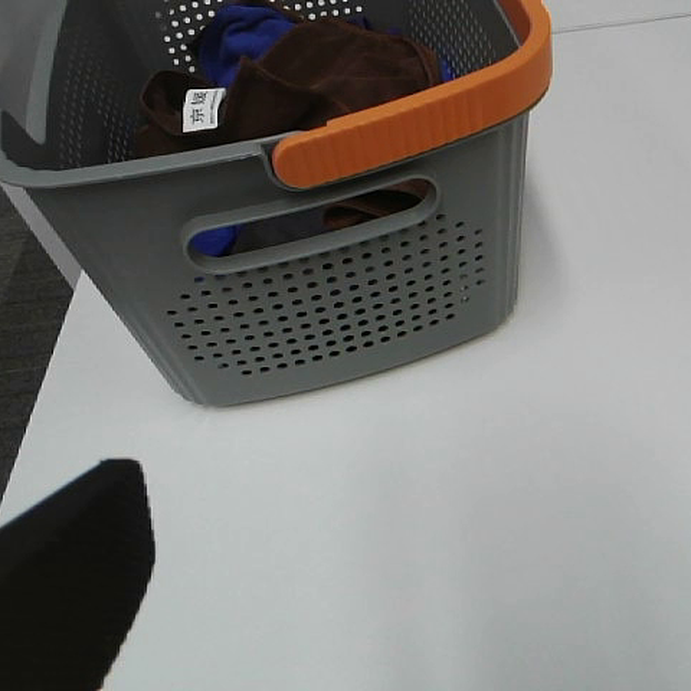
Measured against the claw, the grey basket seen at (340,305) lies left.
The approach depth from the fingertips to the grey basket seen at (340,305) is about 10.2 inches.
